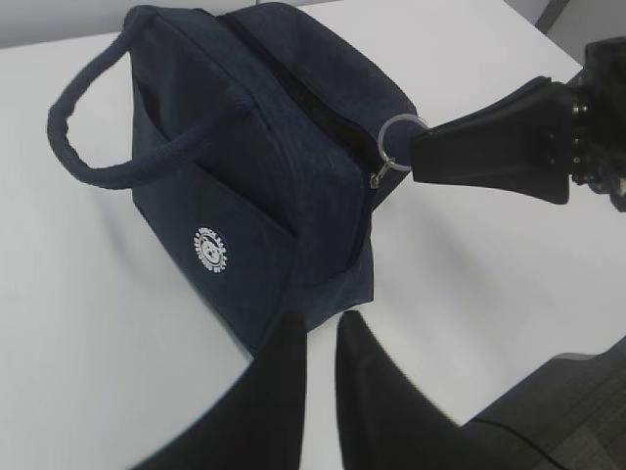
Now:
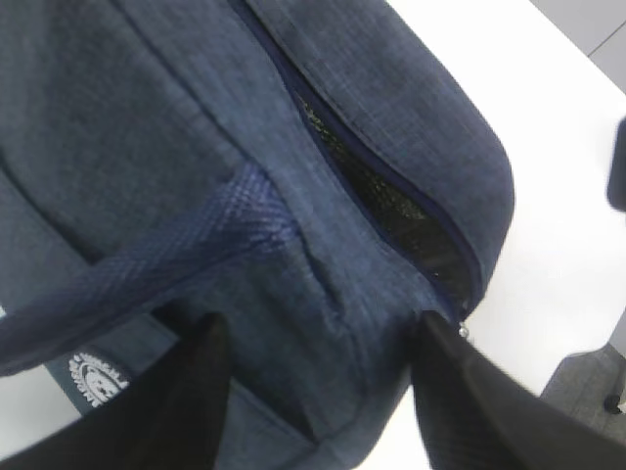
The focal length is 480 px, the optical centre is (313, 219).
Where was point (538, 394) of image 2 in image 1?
[525, 364]
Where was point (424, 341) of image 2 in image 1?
on the gripper
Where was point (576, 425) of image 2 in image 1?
on the gripper
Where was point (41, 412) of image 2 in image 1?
[176, 304]
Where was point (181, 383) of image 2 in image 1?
on the gripper
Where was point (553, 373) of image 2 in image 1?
[543, 353]
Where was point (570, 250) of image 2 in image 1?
[584, 266]
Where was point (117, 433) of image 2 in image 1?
on the gripper
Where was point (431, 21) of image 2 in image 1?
[485, 81]
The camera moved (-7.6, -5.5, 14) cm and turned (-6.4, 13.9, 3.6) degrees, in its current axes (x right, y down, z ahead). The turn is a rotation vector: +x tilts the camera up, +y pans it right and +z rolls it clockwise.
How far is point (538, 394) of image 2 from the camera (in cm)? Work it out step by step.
Same point in image 1: (525, 364)
Lens distortion: small
Corrected for the turn = (525, 364) rotated by (6.4, -13.9, -3.6) degrees = (400, 290)
Shift in x = 400 − 538 = -138 px
Pixels from centre = 400 − 313 = 87 px
Depth = (focal length × move right − pixels from centre × move ahead) ÷ shift = (480 × (-7.6) − 87 × 14) ÷ (-138) = (-3648 − 1218) ÷ (-138) = -4866 ÷ (-138) = 35.3 cm
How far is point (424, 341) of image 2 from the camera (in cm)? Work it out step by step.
Same point in image 1: it moves with the camera, so can't triangulate
Estimated depth ≈ 10.5 cm
